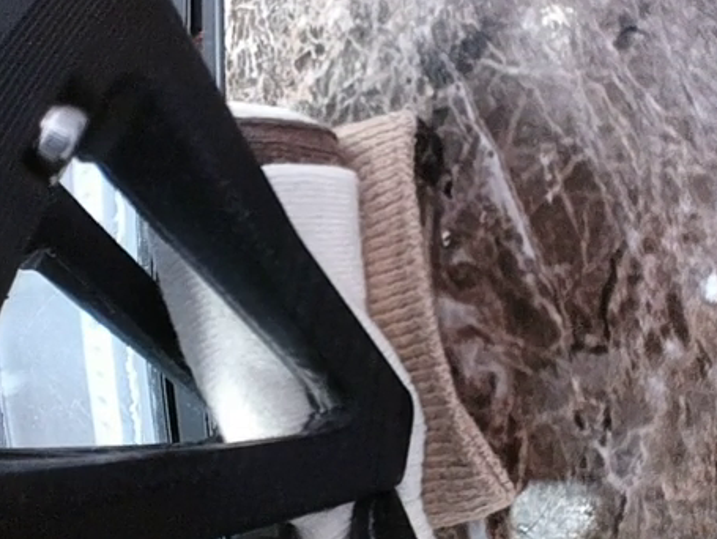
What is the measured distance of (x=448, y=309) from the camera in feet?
0.284

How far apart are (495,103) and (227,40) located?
0.084 metres

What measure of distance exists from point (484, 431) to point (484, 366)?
11 mm

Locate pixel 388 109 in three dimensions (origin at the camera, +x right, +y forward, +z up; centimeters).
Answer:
(0.6, 9.4, 2.9)

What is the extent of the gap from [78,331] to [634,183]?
9.22 inches

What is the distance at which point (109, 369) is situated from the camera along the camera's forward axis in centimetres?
19.5

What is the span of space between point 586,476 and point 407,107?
66mm

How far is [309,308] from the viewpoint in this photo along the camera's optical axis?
0.200 feet

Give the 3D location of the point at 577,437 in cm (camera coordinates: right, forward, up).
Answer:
(3.2, 7.1, -2.3)

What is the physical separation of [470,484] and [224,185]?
0.059m

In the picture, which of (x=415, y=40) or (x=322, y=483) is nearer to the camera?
(x=322, y=483)

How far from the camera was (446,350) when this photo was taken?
0.087 meters

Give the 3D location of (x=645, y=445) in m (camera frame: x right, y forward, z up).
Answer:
(0.039, 0.063, -0.023)

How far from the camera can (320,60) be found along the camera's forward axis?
10.6 cm

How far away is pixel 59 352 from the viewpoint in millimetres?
258

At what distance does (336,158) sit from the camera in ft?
0.300

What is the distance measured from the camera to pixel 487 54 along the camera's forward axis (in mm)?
79

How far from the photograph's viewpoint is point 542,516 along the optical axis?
0.243 ft

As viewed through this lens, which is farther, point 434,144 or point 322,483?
point 434,144

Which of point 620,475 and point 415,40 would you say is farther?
point 415,40
